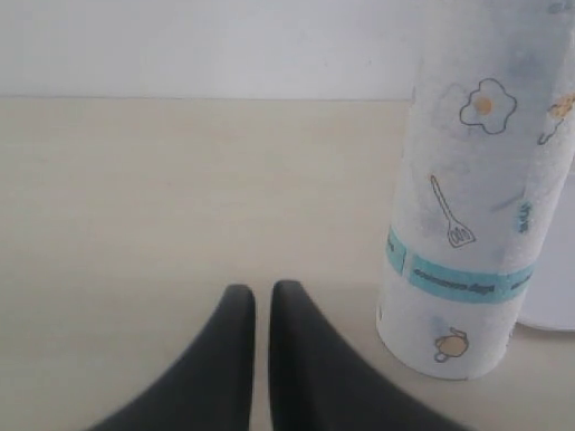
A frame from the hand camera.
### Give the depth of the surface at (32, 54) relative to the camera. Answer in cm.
63.3 cm

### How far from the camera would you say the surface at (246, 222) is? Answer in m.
0.457 m

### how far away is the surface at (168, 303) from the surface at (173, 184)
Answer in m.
0.157 m

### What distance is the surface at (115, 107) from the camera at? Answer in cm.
64.4 cm

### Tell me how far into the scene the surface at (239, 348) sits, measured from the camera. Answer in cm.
8.7 cm

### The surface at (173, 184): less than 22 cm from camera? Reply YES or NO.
NO

